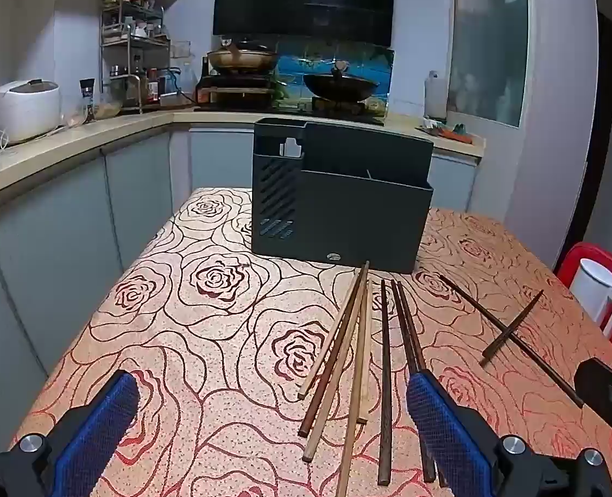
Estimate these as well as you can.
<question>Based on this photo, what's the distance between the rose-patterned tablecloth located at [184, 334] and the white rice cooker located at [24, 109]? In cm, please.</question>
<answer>~97 centimeters</answer>
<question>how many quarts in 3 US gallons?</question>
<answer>12 quarts</answer>
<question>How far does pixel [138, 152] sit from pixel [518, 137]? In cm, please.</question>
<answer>~122 centimeters</answer>
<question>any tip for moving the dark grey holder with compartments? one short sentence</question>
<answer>Grip it firmly by a side wall and keep it upright.</answer>
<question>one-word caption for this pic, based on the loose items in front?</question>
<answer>Chopsticks</answer>
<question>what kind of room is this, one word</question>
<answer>Kitchen</answer>
